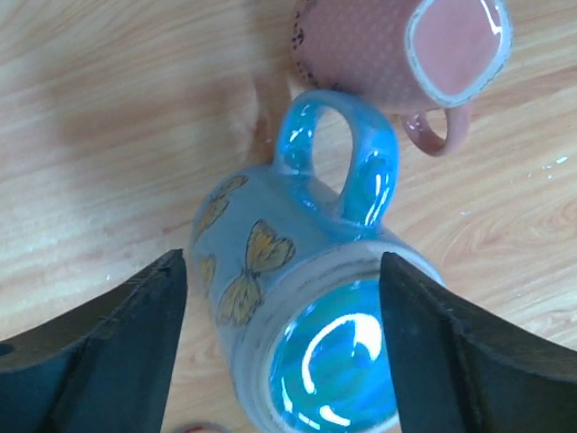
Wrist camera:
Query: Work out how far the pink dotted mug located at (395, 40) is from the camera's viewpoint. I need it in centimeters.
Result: Approx. 16.8 centimeters.
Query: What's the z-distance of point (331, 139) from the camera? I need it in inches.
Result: Approx. 10.2 inches.
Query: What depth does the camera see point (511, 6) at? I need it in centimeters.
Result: Approx. 26.7 centimeters.
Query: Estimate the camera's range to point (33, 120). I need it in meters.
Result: Approx. 0.210 meters.
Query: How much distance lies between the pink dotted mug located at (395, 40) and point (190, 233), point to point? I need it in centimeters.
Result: Approx. 13.5 centimeters.
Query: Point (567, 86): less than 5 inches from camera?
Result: No.
